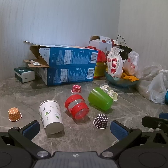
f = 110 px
What's the depth to the grey marble table @ (19, 95)? (in centimetres) Just the number.
Answer: 43.8
distance the tissue pack @ (24, 74) and the grey marble table @ (19, 95)
(in centimetres) Just the number.
Answer: 15.8
distance from camera to the green plastic cup @ (100, 100)? (in centimetres) Just the number.
Answer: 41.0
the white leaf-print paper cup @ (51, 116) or the point at (20, 77) nearer to camera
Answer: white leaf-print paper cup @ (51, 116)
Would you say the point at (19, 126) or the point at (151, 83) is farther from the camera?
Answer: point at (151, 83)
